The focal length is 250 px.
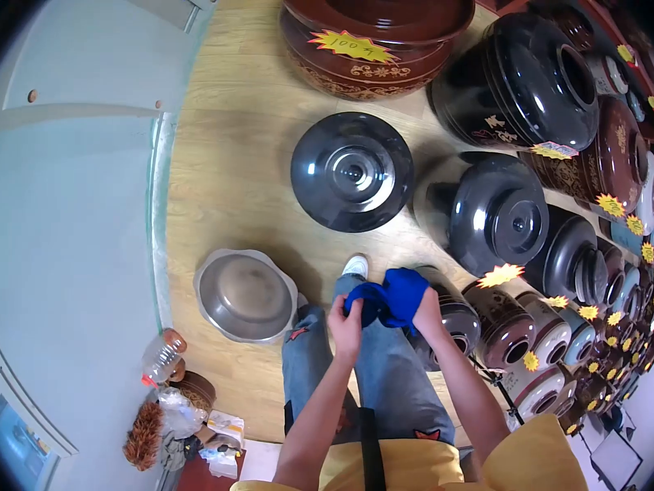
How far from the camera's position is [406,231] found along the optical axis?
89.0cm

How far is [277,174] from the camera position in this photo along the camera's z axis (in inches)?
34.10

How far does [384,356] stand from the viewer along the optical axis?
539mm

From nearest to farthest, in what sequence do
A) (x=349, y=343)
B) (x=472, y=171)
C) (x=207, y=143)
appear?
(x=349, y=343) → (x=472, y=171) → (x=207, y=143)

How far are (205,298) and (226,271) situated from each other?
0.475ft

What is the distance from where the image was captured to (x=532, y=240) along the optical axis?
1.471 feet

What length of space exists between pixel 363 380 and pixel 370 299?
22.1cm

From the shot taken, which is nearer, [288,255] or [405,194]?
[405,194]

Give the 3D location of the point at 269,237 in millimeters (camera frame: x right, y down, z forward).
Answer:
(-214, -29, 928)

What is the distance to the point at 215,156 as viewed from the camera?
818 millimetres

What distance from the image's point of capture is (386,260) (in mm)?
927

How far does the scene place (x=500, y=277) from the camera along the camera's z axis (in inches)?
21.73

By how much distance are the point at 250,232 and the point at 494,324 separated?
0.97m

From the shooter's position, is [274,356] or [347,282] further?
[274,356]

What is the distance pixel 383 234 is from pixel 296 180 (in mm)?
444

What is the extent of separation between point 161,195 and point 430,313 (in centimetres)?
98.8

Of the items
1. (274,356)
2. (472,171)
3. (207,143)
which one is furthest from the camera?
(274,356)

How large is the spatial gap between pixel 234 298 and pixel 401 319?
73.0cm

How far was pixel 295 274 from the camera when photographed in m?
0.97

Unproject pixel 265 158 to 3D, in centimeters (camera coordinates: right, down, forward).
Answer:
(-22.1, -31.3, 84.5)

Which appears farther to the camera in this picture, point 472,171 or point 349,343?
point 472,171

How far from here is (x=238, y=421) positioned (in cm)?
124.2

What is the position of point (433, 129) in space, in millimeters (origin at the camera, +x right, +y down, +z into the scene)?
(368, -411, 762)
